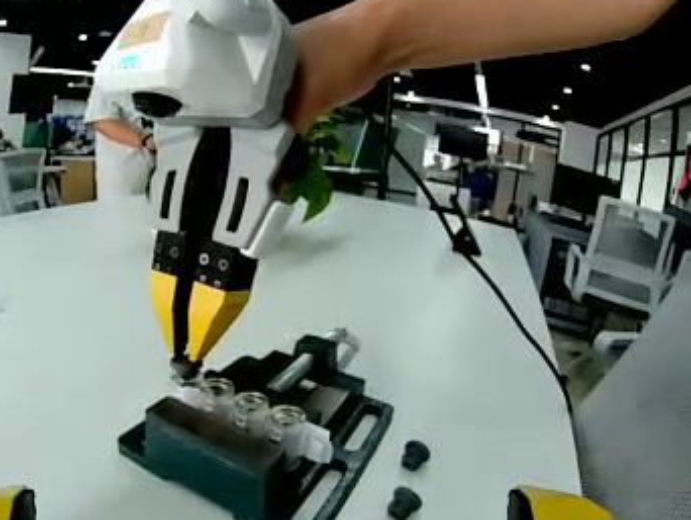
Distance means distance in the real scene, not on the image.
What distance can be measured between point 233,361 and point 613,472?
330mm

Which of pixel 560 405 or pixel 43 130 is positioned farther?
pixel 43 130

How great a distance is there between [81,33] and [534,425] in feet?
22.031

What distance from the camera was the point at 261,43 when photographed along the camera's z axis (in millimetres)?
167

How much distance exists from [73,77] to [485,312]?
663.1cm

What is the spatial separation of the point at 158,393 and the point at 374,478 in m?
0.174

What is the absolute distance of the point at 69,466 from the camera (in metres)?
0.196

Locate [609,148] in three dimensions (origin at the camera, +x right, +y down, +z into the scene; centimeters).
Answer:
(371.7, -162.8, 502.3)

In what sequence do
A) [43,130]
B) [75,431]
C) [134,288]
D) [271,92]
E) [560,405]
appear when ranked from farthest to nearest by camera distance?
[43,130], [134,288], [560,405], [75,431], [271,92]

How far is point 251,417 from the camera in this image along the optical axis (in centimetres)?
20.7

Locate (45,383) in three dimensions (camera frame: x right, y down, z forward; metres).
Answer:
(-0.235, 0.093, 0.268)

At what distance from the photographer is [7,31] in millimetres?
4006

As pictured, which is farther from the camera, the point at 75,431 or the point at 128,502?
the point at 75,431

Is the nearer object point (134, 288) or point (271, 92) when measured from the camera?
point (271, 92)

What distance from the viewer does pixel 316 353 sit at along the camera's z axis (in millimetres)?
312

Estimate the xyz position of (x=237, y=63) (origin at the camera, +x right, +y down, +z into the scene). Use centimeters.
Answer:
(-4.1, -8.3, 16.3)

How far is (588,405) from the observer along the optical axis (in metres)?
0.339

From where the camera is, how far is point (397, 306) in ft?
1.880

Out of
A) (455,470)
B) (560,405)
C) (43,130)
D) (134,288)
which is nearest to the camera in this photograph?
(455,470)

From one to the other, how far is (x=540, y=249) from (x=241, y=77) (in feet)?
9.667

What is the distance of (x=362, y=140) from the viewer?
1.962 metres

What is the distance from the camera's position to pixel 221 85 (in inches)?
6.31

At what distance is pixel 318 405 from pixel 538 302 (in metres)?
0.563
